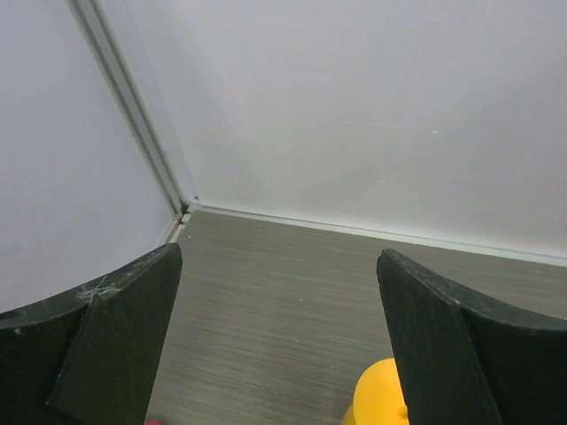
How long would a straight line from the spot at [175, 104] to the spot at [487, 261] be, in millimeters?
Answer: 609 millimeters
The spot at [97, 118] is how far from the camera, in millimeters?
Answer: 529 millimeters
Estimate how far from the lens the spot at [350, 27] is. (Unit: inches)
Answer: 16.6 inches
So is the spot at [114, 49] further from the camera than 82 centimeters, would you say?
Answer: no
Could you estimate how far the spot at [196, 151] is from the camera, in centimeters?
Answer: 65.3 centimeters
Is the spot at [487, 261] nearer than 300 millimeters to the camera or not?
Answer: no
